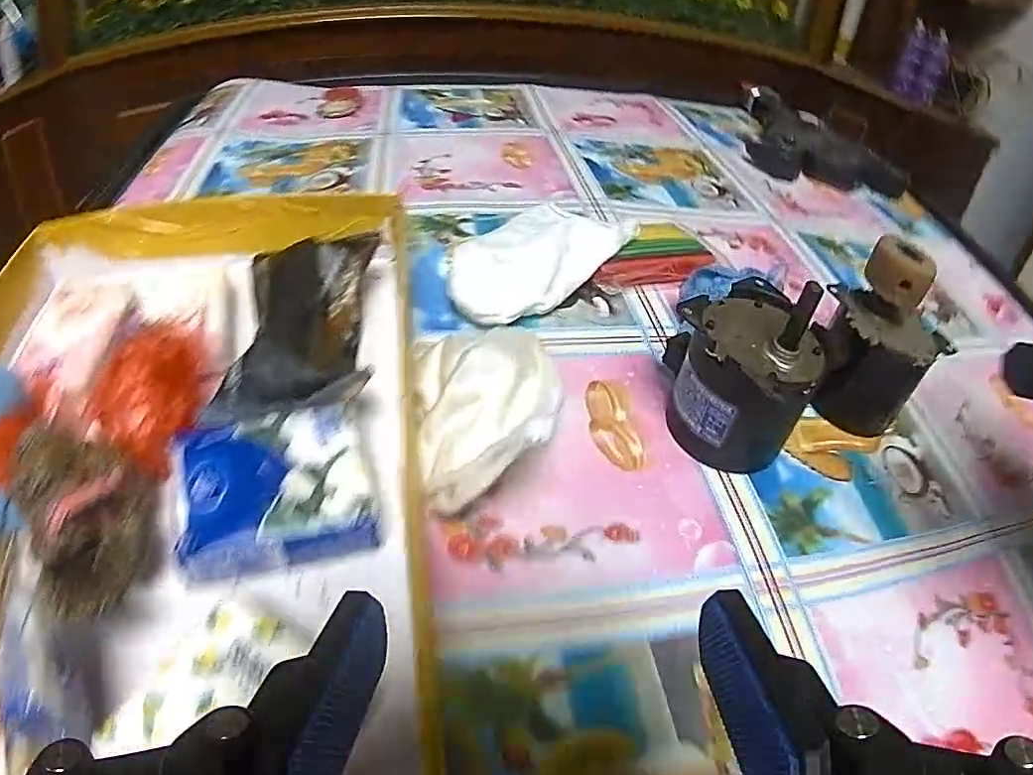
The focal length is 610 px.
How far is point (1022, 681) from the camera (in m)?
0.20
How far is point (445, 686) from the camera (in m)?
0.19
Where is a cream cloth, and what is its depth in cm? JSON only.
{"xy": [488, 413], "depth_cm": 21.6}
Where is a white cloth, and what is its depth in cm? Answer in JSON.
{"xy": [538, 264], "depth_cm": 30.8}
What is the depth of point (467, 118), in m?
0.51
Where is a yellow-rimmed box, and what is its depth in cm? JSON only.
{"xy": [414, 408], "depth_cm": 21.3}
